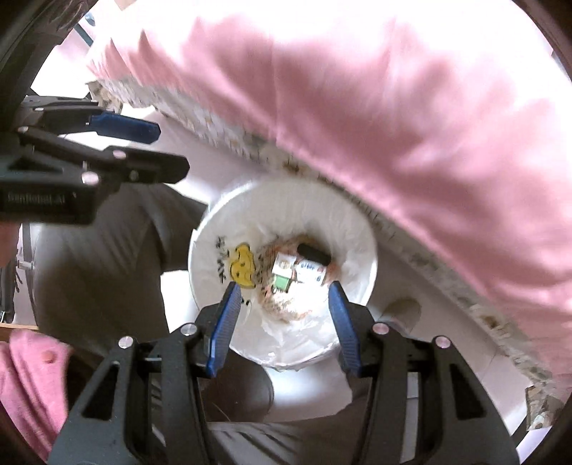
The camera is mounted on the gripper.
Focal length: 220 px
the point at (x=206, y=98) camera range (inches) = 7.1
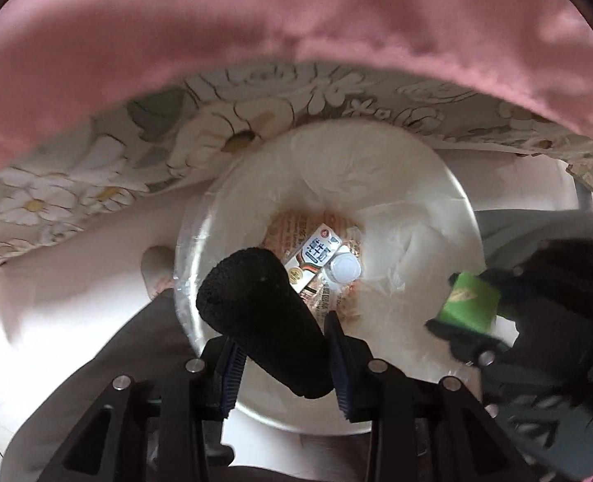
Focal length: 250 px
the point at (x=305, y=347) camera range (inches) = 3.6
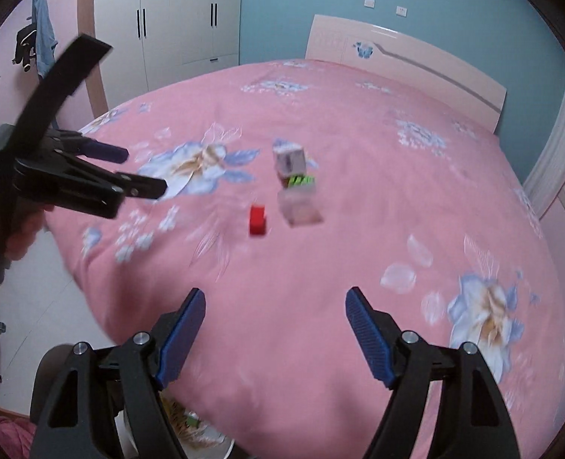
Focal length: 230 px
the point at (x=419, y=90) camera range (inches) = 54.3
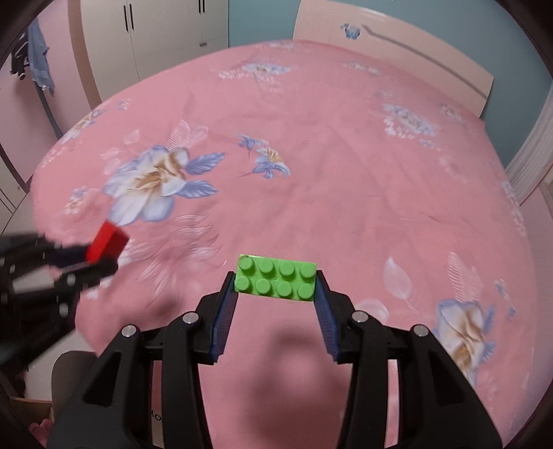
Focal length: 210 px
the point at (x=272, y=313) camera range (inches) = 9.0
